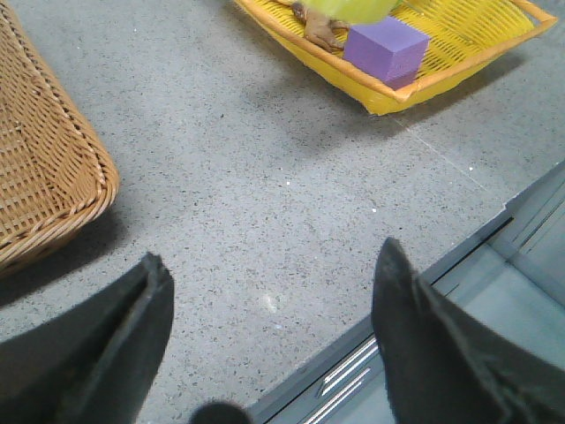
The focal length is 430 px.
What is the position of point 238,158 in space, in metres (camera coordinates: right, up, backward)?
(-0.042, 0.032, -0.409)

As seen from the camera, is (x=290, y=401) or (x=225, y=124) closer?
(x=290, y=401)

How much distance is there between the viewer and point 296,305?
317 millimetres

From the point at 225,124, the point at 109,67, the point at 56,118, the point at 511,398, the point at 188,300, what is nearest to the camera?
the point at 511,398

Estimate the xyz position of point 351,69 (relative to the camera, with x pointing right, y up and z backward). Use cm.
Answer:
(6.3, 11.3, -39.7)

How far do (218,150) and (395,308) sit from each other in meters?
0.331

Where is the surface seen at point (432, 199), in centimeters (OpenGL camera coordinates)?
(13.6, -0.6, -39.6)

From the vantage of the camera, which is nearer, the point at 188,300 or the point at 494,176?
the point at 188,300

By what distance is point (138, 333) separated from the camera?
0.089 m

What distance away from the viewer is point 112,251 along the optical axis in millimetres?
333

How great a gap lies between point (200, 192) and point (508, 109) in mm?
357

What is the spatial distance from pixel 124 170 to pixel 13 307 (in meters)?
0.140

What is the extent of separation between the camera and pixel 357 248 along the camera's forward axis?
354mm

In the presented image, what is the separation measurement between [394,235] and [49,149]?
292mm

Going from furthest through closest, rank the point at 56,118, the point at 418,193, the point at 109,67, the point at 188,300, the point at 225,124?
the point at 109,67 > the point at 225,124 > the point at 418,193 > the point at 56,118 > the point at 188,300

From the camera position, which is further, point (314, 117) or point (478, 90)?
point (478, 90)

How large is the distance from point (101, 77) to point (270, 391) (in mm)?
368

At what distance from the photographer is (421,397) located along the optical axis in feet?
0.289

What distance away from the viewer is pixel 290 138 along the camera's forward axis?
0.433 meters

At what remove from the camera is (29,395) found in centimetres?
6.0

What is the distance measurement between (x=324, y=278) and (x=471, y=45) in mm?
399

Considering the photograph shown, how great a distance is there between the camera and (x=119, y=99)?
450 mm

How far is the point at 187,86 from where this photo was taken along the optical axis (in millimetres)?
473
